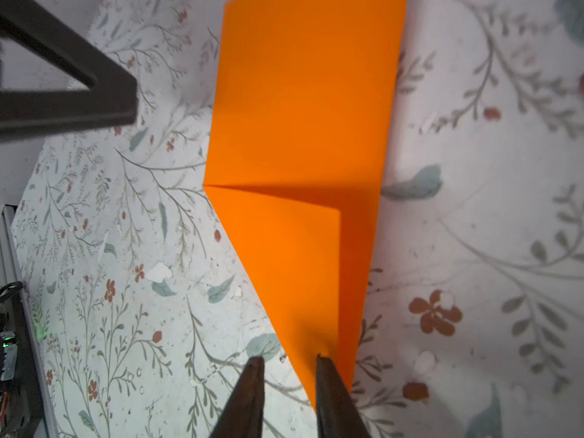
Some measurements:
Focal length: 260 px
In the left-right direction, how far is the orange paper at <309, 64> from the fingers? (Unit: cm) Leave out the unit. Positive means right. 1.1
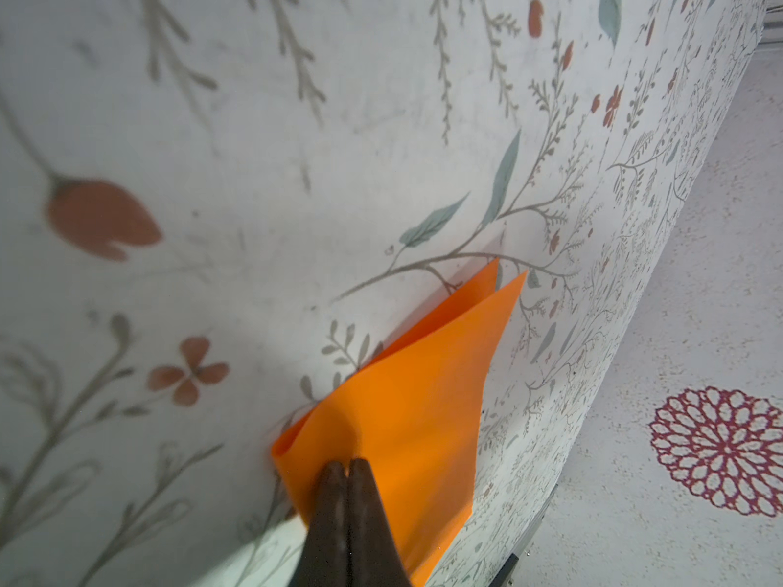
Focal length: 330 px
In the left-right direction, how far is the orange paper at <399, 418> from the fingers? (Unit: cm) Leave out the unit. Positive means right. 1.7
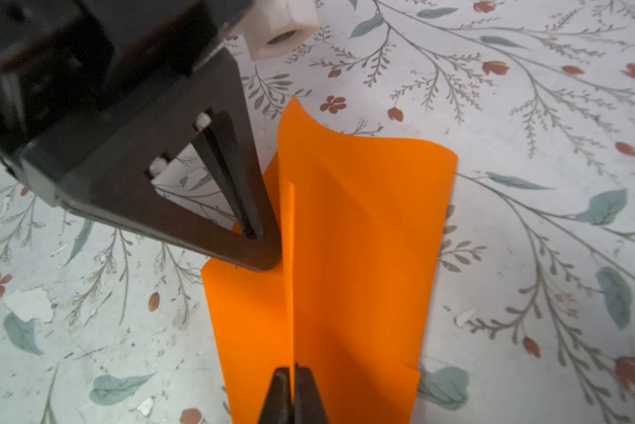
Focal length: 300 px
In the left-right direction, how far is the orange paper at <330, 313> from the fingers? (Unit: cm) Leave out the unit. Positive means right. 1.6
